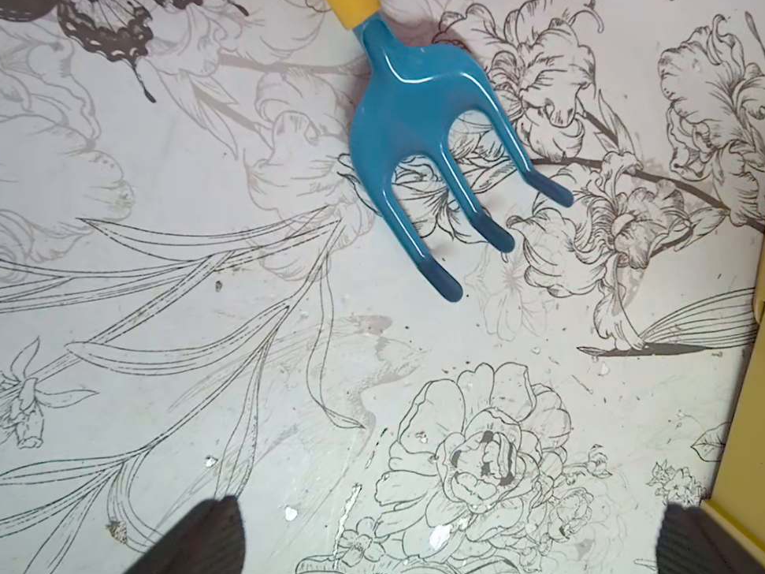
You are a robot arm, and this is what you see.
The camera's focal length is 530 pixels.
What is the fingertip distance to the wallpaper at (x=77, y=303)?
Measured at the fingertips, my distance to the wallpaper at (x=77, y=303) is 17.6 cm.
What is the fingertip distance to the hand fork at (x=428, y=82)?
Measured at the fingertips, my distance to the hand fork at (x=428, y=82) is 16.9 cm.
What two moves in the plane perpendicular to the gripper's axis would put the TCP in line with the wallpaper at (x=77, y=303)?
The alignment correction needed for the wallpaper at (x=77, y=303) in the gripper's frame is 14.1 cm left and 2.3 cm down.
